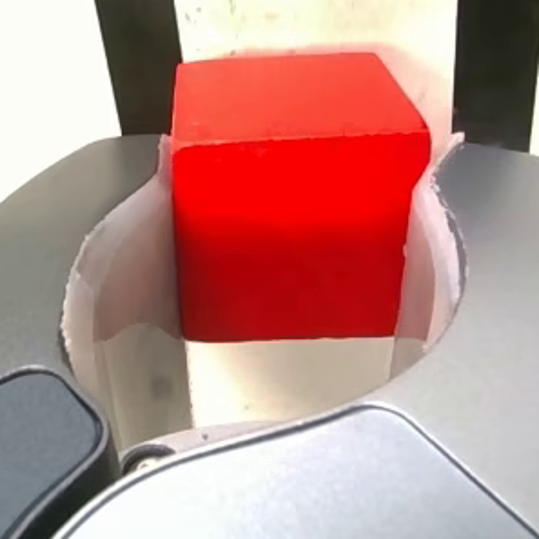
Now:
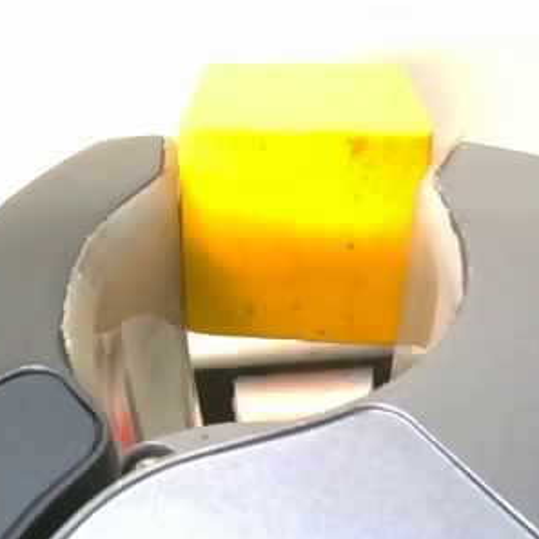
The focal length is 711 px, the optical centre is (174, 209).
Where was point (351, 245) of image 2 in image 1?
moved
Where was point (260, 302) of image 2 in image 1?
moved
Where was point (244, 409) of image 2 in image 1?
out of view
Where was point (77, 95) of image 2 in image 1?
out of view
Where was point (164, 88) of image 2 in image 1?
out of view
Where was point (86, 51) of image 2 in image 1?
out of view
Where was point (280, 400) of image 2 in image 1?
out of view
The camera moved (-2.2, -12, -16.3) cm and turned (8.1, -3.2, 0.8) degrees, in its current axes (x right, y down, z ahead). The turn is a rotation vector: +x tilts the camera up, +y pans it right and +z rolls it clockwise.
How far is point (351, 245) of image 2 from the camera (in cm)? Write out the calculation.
Same point in image 1: it moved, so can't triangulate
Depth by eye ~ 10.8 cm
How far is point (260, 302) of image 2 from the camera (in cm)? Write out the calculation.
Same point in image 1: it moved, so can't triangulate
Depth by eye ~ 11.4 cm
